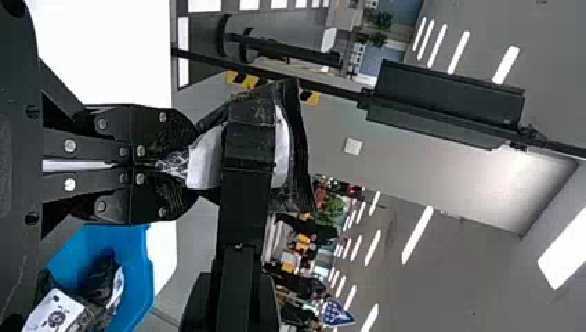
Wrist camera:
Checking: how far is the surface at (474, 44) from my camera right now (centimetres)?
497.8

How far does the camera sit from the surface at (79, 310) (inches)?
17.6

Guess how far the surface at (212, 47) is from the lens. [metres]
2.167

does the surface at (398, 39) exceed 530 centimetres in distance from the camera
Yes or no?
Yes

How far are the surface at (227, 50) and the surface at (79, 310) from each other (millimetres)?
2236

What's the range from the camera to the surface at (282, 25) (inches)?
138.4

